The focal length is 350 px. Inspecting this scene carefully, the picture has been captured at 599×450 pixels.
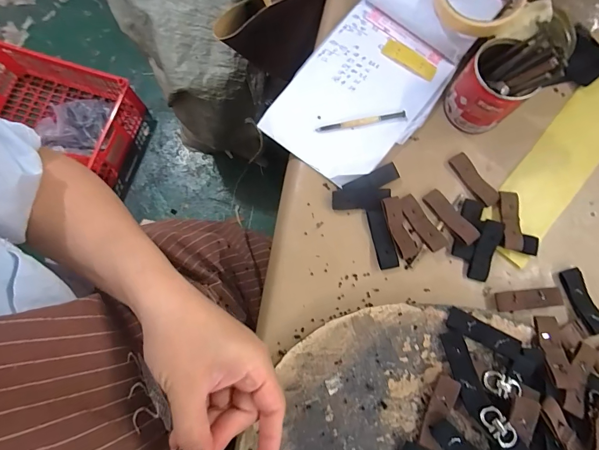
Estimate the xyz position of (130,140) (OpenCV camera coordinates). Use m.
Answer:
(-0.552, -0.275, 1.132)

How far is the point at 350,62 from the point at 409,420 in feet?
1.200

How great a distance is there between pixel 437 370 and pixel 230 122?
28.27 inches

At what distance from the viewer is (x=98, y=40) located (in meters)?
1.229

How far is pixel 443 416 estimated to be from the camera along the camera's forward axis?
29.9cm

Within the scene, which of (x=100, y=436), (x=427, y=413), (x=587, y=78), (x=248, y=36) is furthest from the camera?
(x=248, y=36)

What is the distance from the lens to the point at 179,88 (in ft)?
2.477

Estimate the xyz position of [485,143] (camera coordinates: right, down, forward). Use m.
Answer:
(0.205, -0.090, 0.381)

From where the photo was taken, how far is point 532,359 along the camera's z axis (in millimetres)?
309

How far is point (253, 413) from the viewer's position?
0.239 m

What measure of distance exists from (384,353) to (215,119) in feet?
2.266

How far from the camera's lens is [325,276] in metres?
0.345

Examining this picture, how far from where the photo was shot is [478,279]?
348 millimetres

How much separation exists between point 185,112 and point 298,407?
741mm

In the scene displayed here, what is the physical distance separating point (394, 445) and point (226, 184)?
0.919m

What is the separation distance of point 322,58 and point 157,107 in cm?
96.8

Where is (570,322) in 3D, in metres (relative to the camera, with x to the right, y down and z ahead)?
(0.264, 0.095, 0.337)

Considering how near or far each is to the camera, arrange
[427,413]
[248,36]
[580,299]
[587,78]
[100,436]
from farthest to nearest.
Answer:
[248,36] → [587,78] → [580,299] → [427,413] → [100,436]

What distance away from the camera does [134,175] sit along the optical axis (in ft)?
3.637

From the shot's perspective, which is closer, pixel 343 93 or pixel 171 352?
pixel 171 352

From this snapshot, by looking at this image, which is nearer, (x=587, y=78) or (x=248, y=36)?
(x=587, y=78)

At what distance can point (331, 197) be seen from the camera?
35.9 centimetres
